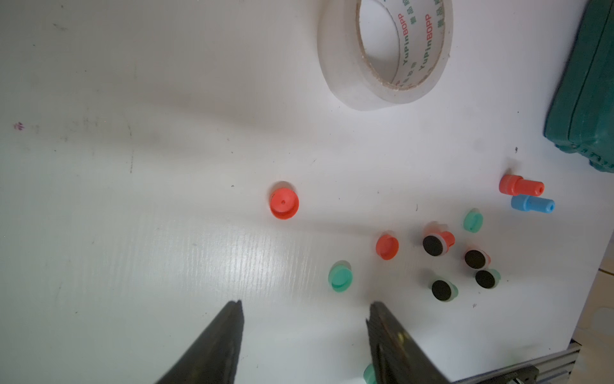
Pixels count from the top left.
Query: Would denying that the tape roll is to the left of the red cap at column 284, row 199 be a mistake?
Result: no
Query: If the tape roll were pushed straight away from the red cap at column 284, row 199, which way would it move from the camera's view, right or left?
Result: right
